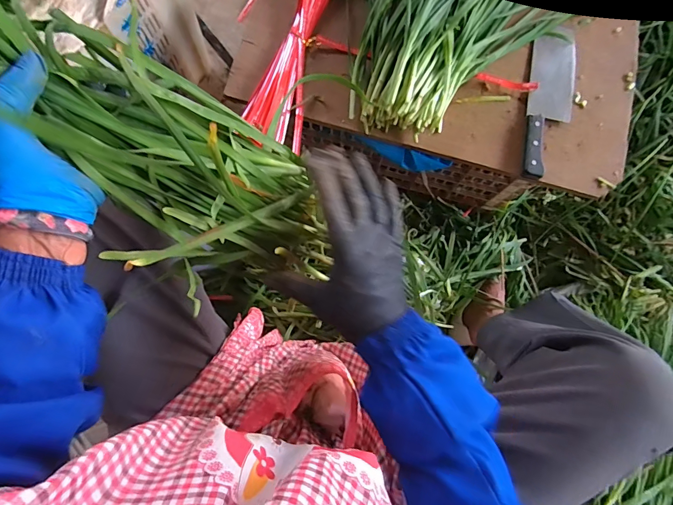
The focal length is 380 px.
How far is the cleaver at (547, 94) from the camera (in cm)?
56.9
